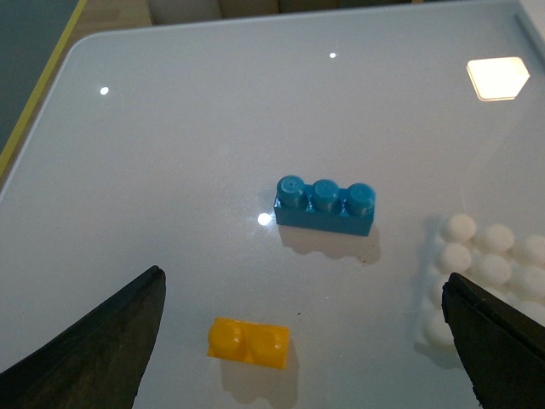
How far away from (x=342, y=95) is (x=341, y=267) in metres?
0.245

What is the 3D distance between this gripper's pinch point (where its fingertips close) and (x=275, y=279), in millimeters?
238

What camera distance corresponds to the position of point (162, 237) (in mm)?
374

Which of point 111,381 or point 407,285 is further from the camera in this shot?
point 407,285

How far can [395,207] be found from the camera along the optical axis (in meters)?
0.361

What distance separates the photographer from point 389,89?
17.92 inches

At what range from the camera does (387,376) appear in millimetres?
283

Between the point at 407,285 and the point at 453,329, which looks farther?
the point at 407,285

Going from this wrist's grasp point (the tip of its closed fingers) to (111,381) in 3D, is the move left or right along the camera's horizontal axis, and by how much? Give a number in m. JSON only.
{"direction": "left", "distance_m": 0.044}

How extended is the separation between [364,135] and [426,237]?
14.8 centimetres

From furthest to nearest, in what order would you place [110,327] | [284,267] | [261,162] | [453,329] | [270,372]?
[261,162] → [284,267] → [270,372] → [453,329] → [110,327]

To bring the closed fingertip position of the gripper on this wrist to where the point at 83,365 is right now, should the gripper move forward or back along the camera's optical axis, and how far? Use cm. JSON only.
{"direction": "back", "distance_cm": 3.8}

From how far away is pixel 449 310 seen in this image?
0.097 m

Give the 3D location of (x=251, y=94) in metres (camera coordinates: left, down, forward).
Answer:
(0.028, -0.162, 0.478)

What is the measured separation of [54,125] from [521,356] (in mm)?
574

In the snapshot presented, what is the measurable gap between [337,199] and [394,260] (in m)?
0.084

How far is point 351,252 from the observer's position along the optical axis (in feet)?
1.117

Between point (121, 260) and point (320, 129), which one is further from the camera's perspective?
point (320, 129)

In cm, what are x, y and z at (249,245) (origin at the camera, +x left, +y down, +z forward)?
(2.3, 3.8, 35.6)

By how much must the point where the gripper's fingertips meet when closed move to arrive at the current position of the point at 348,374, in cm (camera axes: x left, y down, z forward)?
(-5.7, 11.9, 18.5)

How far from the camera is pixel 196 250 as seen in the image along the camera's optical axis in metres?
0.361

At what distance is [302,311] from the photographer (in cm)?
31.7

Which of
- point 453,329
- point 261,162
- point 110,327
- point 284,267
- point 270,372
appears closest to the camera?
point 110,327

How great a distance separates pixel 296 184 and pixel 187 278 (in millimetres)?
146

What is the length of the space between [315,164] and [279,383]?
9.25 inches

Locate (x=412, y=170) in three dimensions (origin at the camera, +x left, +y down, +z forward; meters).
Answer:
(-0.160, -0.044, 0.384)

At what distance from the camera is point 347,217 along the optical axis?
12.54 inches
